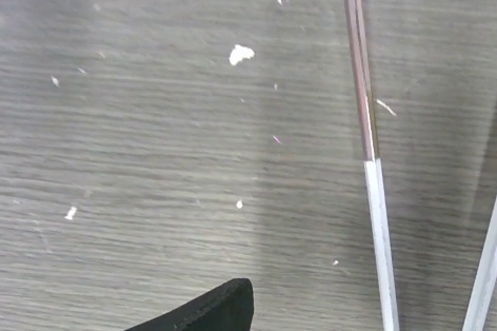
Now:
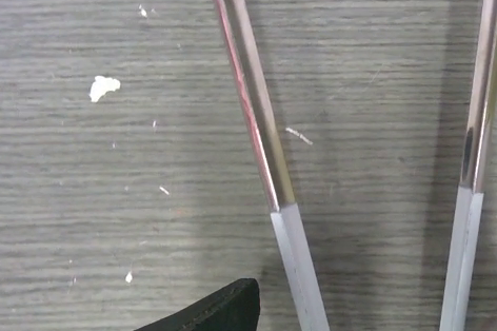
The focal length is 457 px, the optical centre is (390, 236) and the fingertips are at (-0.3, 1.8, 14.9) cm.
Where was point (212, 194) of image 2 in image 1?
[313, 146]
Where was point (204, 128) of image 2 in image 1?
[313, 93]
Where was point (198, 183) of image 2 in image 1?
[303, 136]
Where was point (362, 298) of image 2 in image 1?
[419, 241]
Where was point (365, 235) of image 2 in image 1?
[427, 191]
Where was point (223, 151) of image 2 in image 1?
[326, 113]
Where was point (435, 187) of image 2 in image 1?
[486, 159]
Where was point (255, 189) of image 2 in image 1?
[347, 145]
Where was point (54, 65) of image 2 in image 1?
[206, 34]
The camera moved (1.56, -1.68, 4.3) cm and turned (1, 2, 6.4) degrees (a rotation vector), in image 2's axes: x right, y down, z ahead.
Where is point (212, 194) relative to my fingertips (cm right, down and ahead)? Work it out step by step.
Same point in image 1: (313, 146)
Lens distortion: small
Corrected for the turn = (313, 146) rotated by (-1, -2, -6.4) degrees = (288, 164)
Parallax in x = 288 - 212 = 76 px
Pixels from centre = 288 - 390 = -102 px
Depth = (focal length * move right - pixels from centre * move ahead) / parallax = (457 * 1.56 - (-102) * 4.3) / 76 = (712.92 - (-438.6)) / 76 = 1151.52 / 76 = 15.2 cm
Right of the camera = (x - centre x) * depth / focal length = (212 - 390) * 15.2 / 457 = -5.9 cm
Down from the camera = (y - centre y) * depth / focal length = (194 - 236) * 15.2 / 457 = -1.4 cm
From the fingertips = (right, down, depth) - fingertips = (-5.9, -1.4, 15.2) - (-0.3, 1.8, 14.9) = (-5.6, -3.2, 0.3) cm
Between the fingers? no
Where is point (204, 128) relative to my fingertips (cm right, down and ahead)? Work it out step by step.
Same point in image 1: (313, 93)
Lens distortion: small
Corrected for the turn = (313, 93) rotated by (-1, -2, -6.4) degrees = (282, 111)
Parallax in x = 282 - 204 = 78 px
Pixels from centre = 282 - 390 = -108 px
Depth = (focal length * move right - pixels from centre * move ahead) / parallax = (457 * 1.56 - (-108) * 4.3) / 78 = (712.92 - (-464.4)) / 78 = 1177.32 / 78 = 15.1 cm
Right of the camera = (x - centre x) * depth / focal length = (204 - 390) * 15.1 / 457 = -6.1 cm
Down from the camera = (y - centre y) * depth / focal length = (128 - 236) * 15.1 / 457 = -3.6 cm
From the fingertips = (right, down, depth) - fingertips = (-6.1, -3.6, 15.1) - (-0.3, 1.8, 14.9) = (-5.8, -5.4, 0.2) cm
Between the fingers? no
